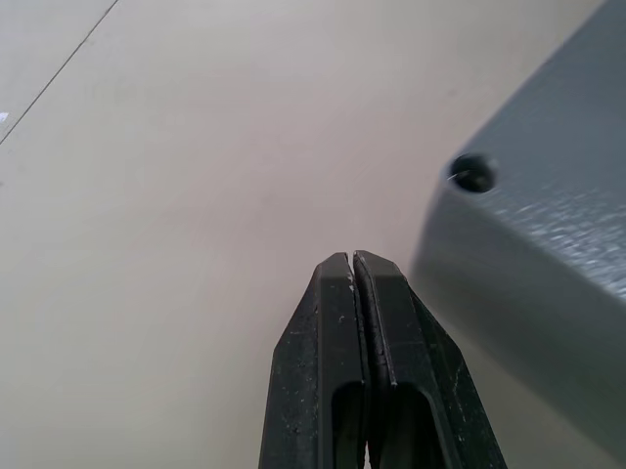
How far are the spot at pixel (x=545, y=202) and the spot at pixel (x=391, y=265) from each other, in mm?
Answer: ~30 millimeters
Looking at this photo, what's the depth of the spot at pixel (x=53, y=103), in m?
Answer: About 0.168 meters from the camera.
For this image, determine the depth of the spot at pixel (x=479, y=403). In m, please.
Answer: That's 0.058 meters.
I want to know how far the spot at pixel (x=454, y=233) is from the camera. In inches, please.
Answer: The spot at pixel (x=454, y=233) sits about 2.8 inches away.
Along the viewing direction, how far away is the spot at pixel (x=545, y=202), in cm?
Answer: Its depth is about 6.4 centimeters.
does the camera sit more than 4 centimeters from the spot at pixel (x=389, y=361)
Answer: yes
